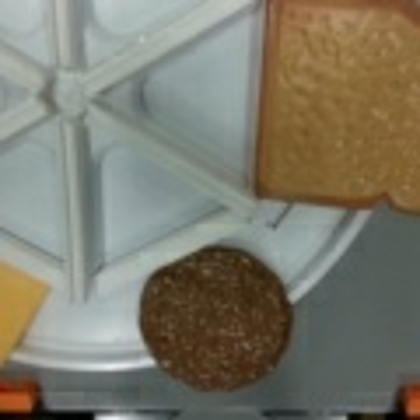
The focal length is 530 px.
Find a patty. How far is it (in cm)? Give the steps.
Location: (211, 320)
Endpoints: (153, 348), (282, 293)
Size in the image = √((282 - 153)² + (348 - 293)²) = 140 px
Actual size ≈ 6.8 cm
Depth = focal length · actual size / size in the image = 530 · 6.8 / 140 = 25.7 cm
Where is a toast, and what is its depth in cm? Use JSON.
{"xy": [341, 113], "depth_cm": 20.6}
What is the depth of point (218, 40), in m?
0.214
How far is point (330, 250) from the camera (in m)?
0.241
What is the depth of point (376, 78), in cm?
19.9
